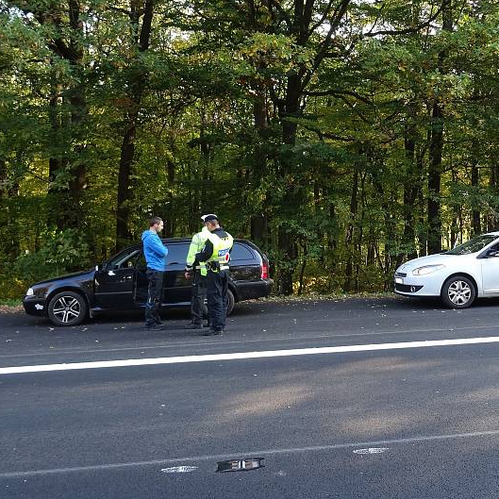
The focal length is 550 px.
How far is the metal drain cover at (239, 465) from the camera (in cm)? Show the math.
Endpoints: (216, 467), (263, 463)
Actual size ≈ 32.7 cm
Apparent size = √((263 - 216)² + (467 - 463)²) = 47 px
Depth = focal length · actual size / apparent size = 550 · 32.7 / 47 = 382.7 cm
